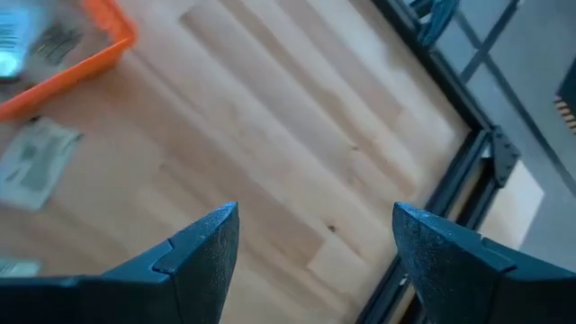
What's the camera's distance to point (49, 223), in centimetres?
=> 21.2
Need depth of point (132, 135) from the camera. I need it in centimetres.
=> 23.5
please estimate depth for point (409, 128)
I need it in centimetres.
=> 34.9
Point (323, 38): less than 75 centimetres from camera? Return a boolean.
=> True
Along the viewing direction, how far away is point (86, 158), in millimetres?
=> 223
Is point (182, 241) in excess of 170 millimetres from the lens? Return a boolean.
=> False
